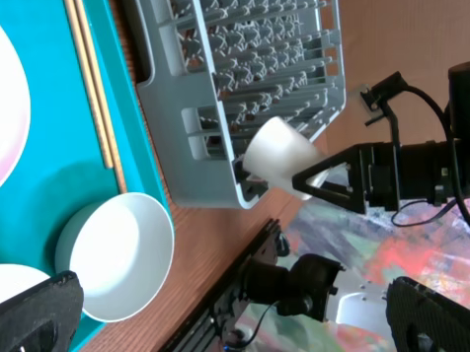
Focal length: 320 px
Question: Is the gap between the fingertips and the teal plastic serving tray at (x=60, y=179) smaller than 16cm?
Answer: No.

